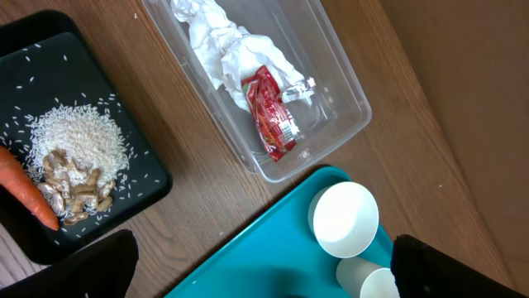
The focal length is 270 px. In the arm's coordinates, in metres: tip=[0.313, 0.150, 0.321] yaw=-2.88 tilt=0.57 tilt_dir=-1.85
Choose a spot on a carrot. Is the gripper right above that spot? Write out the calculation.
Carrot: at (15, 180)
Going straight down, the gripper lands at: (196, 176)
Gap right in the image ≈ -0.217 m
Gap up in the image ≈ -0.001 m
Image right, in the arm's axes = (cos(yaw), sin(yaw)) = (cos(-2.88), sin(-2.88)) = (-0.966, -0.259)
Image up, in the arm's axes = (-sin(yaw), cos(yaw)) = (0.259, -0.966)
Move = gap right × image right + gap up × image up = -0.217 × (-0.966, -0.259) + (-0.001) × (0.259, -0.966) = (0.209, 0.057) m
Target = tip + move = (0.313, 0.150) + (0.209, 0.057) = (0.522, 0.207) m
Length of the move = √(0.209² + 0.057²) = 0.217 m
Lined up (within 0.02 m)? 0.217 ≥ 0.02, so no
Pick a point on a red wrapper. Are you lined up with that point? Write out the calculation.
Red wrapper: at (278, 129)
Going straight down, the gripper lands at: (196, 176)
Gap right in the image ≈ 0.118 m
Gap up in the image ≈ 0.073 m
Image right, in the arm's axes = (cos(yaw), sin(yaw)) = (cos(-2.88), sin(-2.88)) = (-0.966, -0.259)
Image up, in the arm's axes = (-sin(yaw), cos(yaw)) = (0.259, -0.966)
Move = gap right × image right + gap up × image up = 0.118 × (-0.966, -0.259) + 0.073 × (0.259, -0.966) = (-0.095, -0.101) m
Target = tip + move = (0.313, 0.150) + (-0.095, -0.101) = (0.218, 0.049) m
Length of the move = √((-0.095)² + (-0.101)²) = 0.139 m
Lined up (within 0.02 m)? 0.139 ≥ 0.02, so no
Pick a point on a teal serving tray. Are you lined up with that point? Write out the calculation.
Teal serving tray: at (273, 264)
Going straight down, the gripper lands at: (196, 176)
Gap right in the image ≈ 0.125 m
Gap up in the image ≈ -0.144 m
Image right, in the arm's axes = (cos(yaw), sin(yaw)) = (cos(-2.88), sin(-2.88)) = (-0.966, -0.259)
Image up, in the arm's axes = (-sin(yaw), cos(yaw)) = (0.259, -0.966)
Move = gap right × image right + gap up × image up = 0.125 × (-0.966, -0.259) + (-0.144) × (0.259, -0.966) = (-0.158, 0.107) m
Target = tip + move = (0.313, 0.150) + (-0.158, 0.107) = (0.155, 0.257) m
Length of the move = √((-0.158)² + 0.107²) = 0.191 m
Lined up (within 0.02 m)? 0.191 ≥ 0.02, so no
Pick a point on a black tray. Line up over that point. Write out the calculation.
Black tray: at (69, 77)
Going straight down, the gripper lands at: (196, 176)
Gap right in the image ≈ -0.170 m
Gap up in the image ≈ 0.136 m
Image right, in the arm's axes = (cos(yaw), sin(yaw)) = (cos(-2.88), sin(-2.88)) = (-0.966, -0.259)
Image up, in the arm's axes = (-sin(yaw), cos(yaw)) = (0.259, -0.966)
Move = gap right × image right + gap up × image up = -0.170 × (-0.966, -0.259) + 0.136 × (0.259, -0.966) = (0.199, -0.087) m
Target = tip + move = (0.313, 0.150) + (0.199, -0.087) = (0.512, 0.063) m
Length of the move = √(0.199² + (-0.087)²) = 0.217 m
Lined up already (within 0.02 m)? 0.217 ≥ 0.02, so no
